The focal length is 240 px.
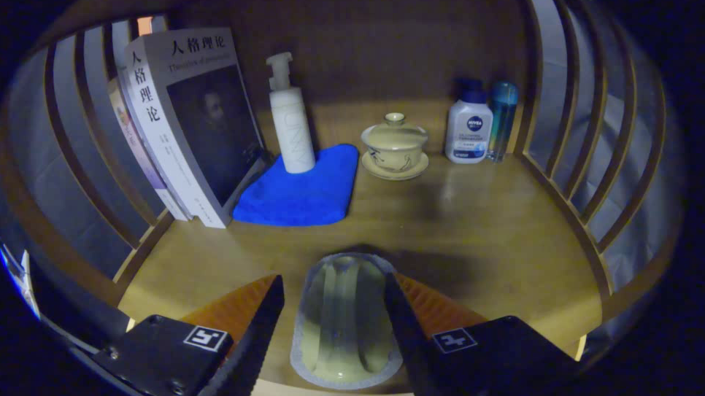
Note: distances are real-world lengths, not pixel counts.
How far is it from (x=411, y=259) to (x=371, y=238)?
0.159ft

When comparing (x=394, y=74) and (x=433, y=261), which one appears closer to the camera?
(x=433, y=261)

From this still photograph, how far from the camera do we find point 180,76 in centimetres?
15.2

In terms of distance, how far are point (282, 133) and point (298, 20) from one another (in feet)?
0.60

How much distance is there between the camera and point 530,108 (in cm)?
23.9

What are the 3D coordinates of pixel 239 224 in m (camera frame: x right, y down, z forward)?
(-0.135, 0.038, 0.259)

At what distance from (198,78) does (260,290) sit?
246 mm

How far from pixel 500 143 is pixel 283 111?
0.31 meters

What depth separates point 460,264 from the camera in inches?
7.52

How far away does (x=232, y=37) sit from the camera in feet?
0.71

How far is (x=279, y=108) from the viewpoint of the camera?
26.2cm

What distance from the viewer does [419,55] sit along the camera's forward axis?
0.24 metres

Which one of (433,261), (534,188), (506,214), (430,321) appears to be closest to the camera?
(430,321)

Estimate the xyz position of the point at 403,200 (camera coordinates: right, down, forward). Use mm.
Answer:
(60, 3, 272)

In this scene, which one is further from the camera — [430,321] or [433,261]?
[433,261]

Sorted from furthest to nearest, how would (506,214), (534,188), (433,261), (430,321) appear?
1. (534,188)
2. (506,214)
3. (433,261)
4. (430,321)

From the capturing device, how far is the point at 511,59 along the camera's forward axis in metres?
0.21

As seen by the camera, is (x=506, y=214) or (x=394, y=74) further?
(x=394, y=74)

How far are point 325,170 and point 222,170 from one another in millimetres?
132

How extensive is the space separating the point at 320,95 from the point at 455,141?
0.654 ft

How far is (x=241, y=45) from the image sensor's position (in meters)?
0.23

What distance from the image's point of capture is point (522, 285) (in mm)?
157

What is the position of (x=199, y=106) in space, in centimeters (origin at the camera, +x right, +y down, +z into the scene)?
(-16.3, -11.0, 19.4)
